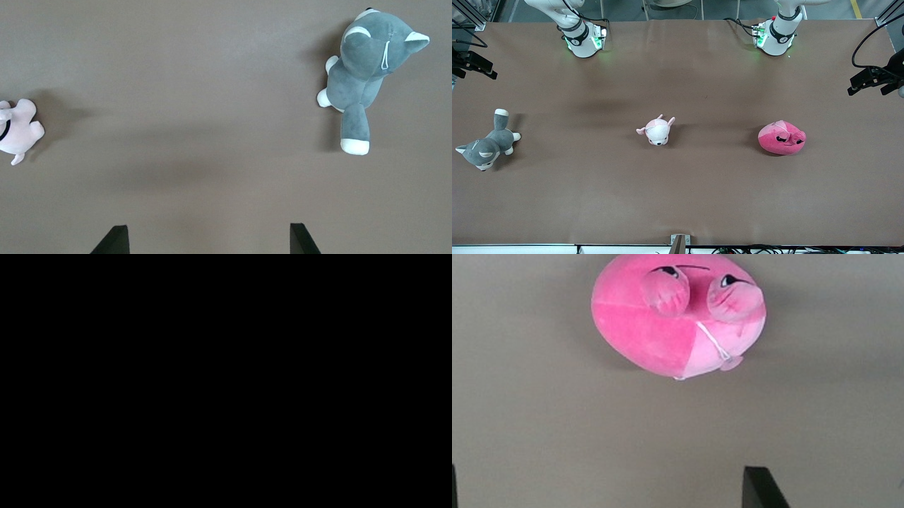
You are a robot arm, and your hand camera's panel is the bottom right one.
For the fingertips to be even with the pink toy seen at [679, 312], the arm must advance 27.0 centimetres.
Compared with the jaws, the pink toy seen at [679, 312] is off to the right.
